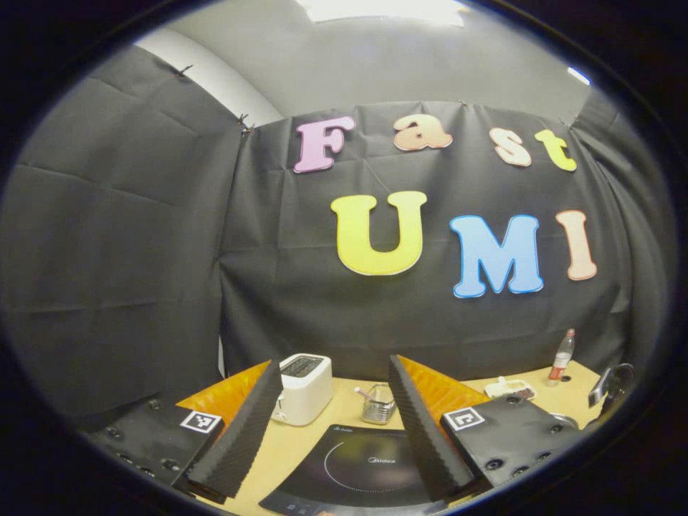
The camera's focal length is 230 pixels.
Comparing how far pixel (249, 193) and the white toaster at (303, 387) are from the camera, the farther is pixel (249, 193).
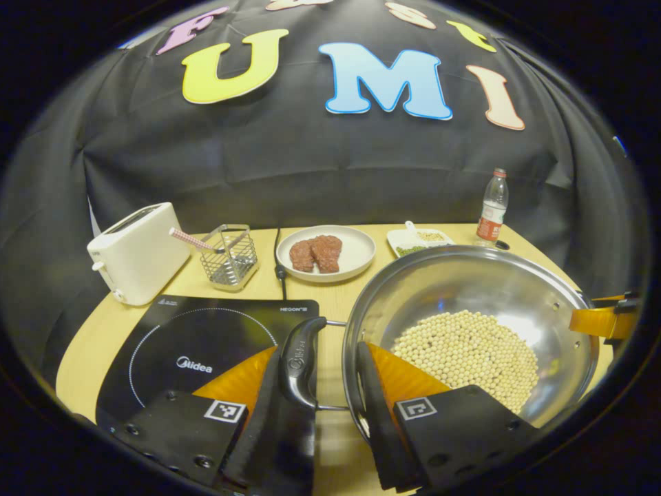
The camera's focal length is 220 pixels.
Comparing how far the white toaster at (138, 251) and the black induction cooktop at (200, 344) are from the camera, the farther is the white toaster.
